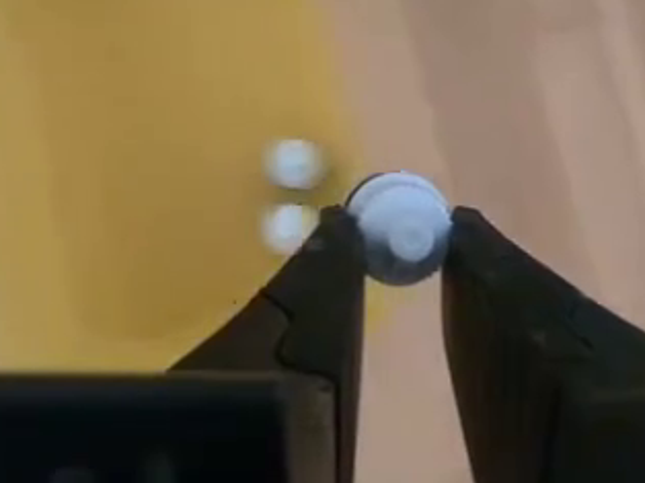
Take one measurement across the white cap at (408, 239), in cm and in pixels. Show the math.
Real span ≈ 1.7 cm
Endpoints: (386, 173), (422, 281)
Span in the image = √((422 - 386)² + (281 - 173)²) = 114 px
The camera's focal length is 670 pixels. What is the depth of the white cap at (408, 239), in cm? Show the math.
Depth = focal length × real span / span in the image = 670 × 1.7 / 114 = 10.0 cm
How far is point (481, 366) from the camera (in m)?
0.08
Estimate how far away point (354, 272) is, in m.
0.08
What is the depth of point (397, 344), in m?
0.27
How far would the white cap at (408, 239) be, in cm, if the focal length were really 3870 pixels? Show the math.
Depth = focal length × real span / span in the image = 3870 × 1.7 / 114 = 57.7 cm
